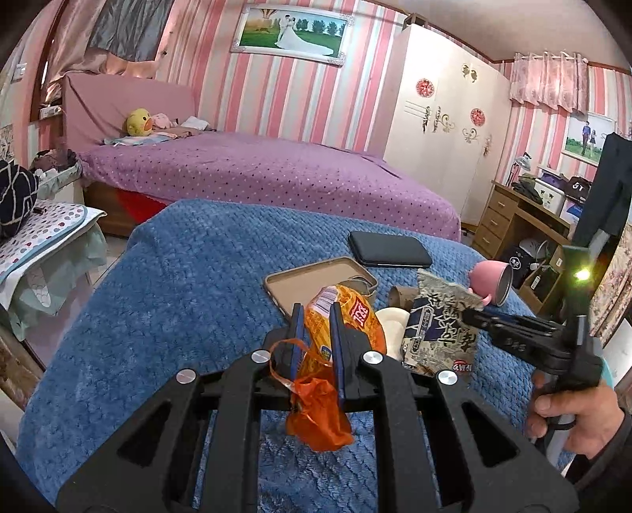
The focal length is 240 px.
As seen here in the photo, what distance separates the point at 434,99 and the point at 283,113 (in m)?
1.674

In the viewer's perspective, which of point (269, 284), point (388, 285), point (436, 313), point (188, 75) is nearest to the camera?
point (436, 313)

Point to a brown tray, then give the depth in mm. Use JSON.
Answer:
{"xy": [316, 280], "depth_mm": 312}

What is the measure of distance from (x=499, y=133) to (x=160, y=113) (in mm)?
3645

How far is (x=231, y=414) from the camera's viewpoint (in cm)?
5.0

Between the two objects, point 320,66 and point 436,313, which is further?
point 320,66

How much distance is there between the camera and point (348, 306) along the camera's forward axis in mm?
118

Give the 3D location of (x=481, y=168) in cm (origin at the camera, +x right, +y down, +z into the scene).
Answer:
(194.8, -97.8, 228.0)

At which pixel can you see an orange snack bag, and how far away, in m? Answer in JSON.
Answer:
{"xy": [351, 315], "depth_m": 0.116}

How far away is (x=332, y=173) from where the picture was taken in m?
1.054

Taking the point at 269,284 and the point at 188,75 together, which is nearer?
the point at 269,284

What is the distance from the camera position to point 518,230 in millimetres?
1658

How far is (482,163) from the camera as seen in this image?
2.248m

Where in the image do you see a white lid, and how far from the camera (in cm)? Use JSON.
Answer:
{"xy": [391, 327], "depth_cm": 23.1}

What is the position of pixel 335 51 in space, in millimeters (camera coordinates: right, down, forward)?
(229, -2294, 2098)

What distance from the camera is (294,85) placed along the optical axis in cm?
231.1

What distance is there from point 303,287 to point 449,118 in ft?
8.717

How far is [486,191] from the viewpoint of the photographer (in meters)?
2.412

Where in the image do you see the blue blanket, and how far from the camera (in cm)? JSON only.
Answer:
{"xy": [177, 276], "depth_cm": 25.3}

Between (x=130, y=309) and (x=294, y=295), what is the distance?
18.8 cm

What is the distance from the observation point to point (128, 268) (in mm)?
239
